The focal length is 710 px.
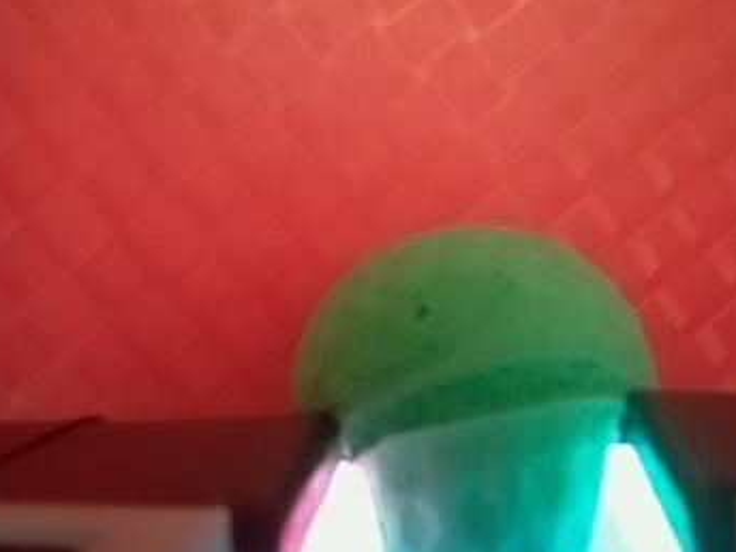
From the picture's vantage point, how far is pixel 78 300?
3.98 inches

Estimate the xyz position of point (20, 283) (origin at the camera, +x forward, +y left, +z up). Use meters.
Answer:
(0.100, 0.047, -0.001)

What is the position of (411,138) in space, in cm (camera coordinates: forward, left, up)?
(9.9, -0.6, 1.9)

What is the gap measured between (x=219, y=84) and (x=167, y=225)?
0.068ft

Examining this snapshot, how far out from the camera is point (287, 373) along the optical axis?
10.4cm

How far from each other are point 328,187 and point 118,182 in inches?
1.11

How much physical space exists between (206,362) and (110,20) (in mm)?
48

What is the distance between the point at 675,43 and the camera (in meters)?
0.098

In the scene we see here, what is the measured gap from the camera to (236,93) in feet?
0.318

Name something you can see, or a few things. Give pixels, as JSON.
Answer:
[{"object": "green ball", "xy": [463, 345]}]

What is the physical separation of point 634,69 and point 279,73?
5.1cm

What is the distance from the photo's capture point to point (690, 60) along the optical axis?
0.323ft

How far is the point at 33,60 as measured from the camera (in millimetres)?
95

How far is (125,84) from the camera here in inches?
3.79

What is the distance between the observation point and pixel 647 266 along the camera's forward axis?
0.340 feet
